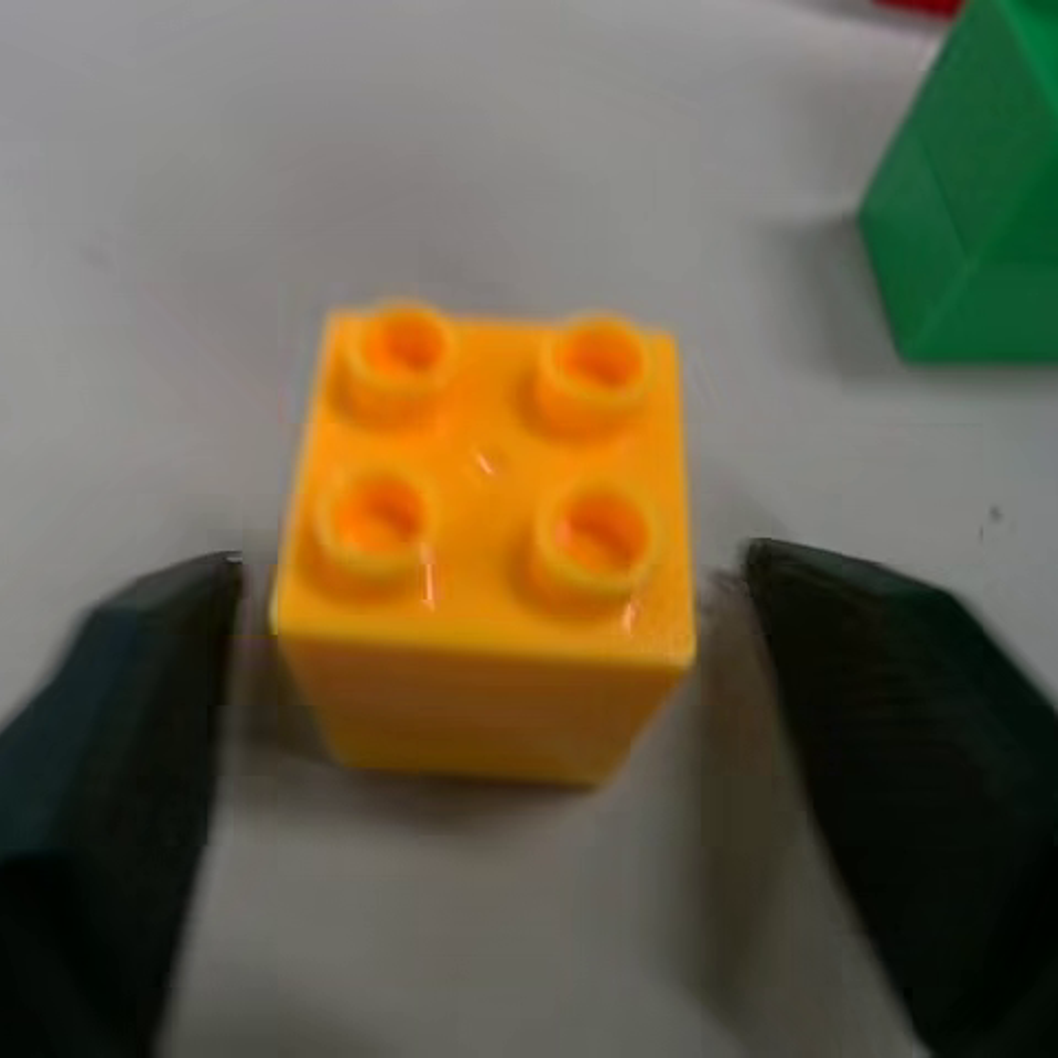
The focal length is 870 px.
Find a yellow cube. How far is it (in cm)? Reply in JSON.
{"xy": [483, 578], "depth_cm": 7.0}
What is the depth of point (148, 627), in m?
0.077
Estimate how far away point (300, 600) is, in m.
0.069
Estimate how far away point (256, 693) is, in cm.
9.4
